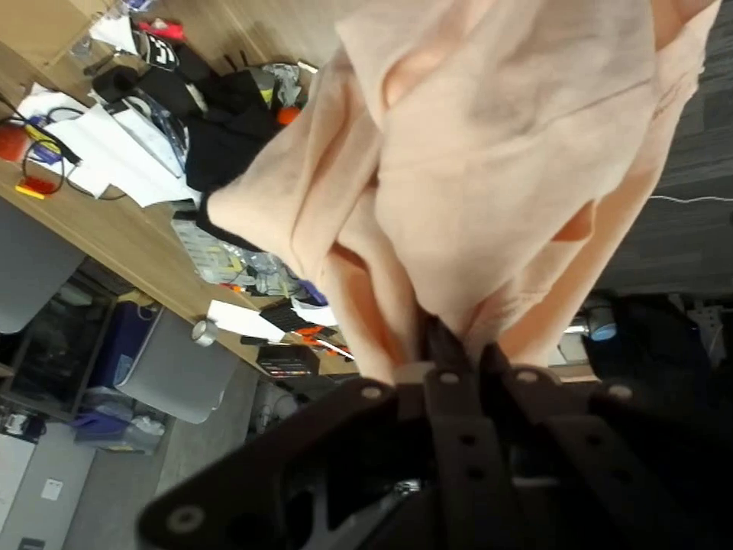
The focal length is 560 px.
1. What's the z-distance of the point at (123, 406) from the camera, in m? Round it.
3.5
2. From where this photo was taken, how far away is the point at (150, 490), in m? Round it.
3.4
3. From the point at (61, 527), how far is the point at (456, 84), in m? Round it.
4.2
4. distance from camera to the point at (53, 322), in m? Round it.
3.4
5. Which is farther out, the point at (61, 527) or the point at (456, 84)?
point at (61, 527)
